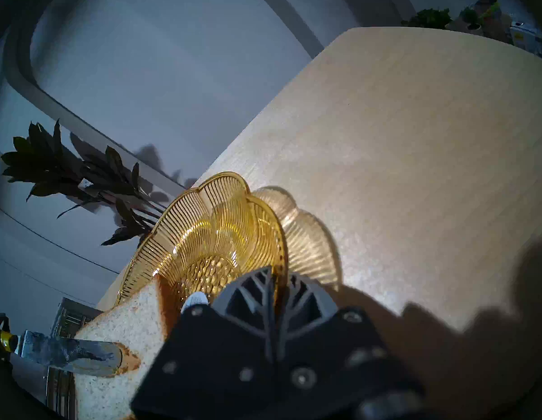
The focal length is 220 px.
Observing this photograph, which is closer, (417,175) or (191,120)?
(417,175)

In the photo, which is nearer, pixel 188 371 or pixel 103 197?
pixel 188 371

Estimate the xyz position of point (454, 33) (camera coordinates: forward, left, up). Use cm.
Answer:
(12.1, -13.9, 13.4)

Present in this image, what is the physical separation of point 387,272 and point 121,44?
1702 mm

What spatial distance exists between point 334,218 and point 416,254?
0.159 feet

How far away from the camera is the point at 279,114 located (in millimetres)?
253

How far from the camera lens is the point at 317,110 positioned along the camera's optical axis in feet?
0.651

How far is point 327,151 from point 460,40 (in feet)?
0.432

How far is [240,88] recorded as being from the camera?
1.245m

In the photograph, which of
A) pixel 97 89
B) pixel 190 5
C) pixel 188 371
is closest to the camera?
pixel 188 371

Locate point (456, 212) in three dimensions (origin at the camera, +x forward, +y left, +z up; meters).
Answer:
(0.082, -0.077, -0.001)

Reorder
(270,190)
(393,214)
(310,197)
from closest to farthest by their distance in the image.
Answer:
1. (393,214)
2. (310,197)
3. (270,190)

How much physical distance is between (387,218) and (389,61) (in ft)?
0.480

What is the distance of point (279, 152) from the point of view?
0.684ft

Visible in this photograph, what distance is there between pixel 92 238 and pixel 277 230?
2350mm

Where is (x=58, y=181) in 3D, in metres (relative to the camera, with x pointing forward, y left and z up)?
(1.107, 1.261, 0.165)

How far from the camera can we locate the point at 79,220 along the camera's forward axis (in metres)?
1.674

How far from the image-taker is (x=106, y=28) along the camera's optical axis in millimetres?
995

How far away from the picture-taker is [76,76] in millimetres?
1103

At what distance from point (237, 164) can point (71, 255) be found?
2.509 m

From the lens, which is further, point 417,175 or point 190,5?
point 190,5

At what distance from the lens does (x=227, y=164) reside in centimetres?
28.6

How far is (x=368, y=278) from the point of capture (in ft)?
0.315
